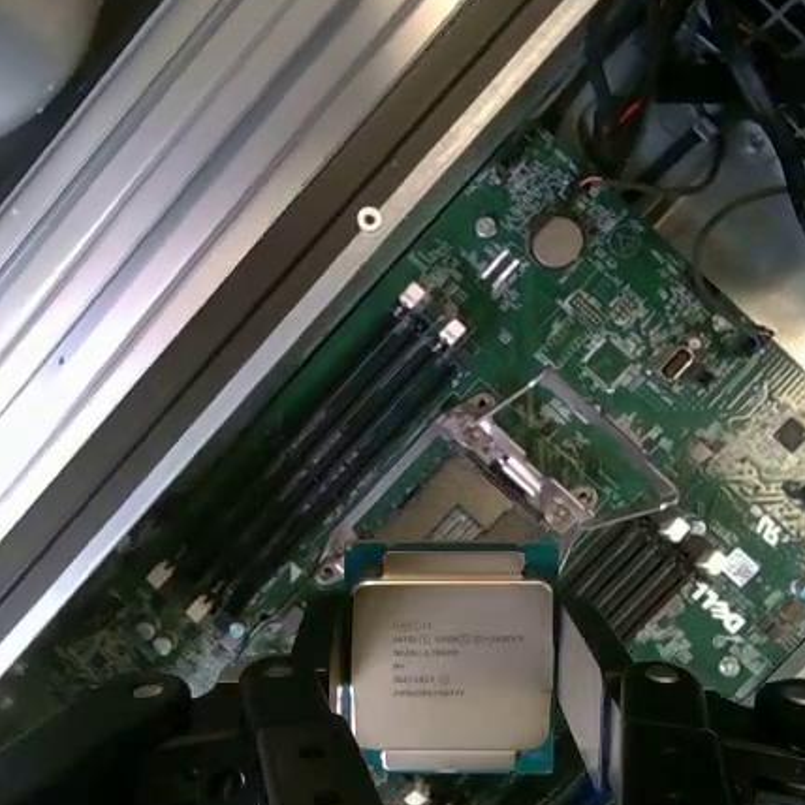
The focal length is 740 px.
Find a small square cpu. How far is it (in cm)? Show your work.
Position in the image: (454, 621)
Endpoints: (447, 772), (452, 545)
Size in pixels = √((452 − 447)² + (772 − 545)²) = 227 px
Actual size ≈ 4.2 cm
Distance from the camera = focal length × actual size ÷ size in pixels = 740 × 4.2 ÷ 227 = 13.7 cm
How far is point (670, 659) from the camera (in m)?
0.301
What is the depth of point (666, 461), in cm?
29.5
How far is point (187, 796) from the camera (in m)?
0.095
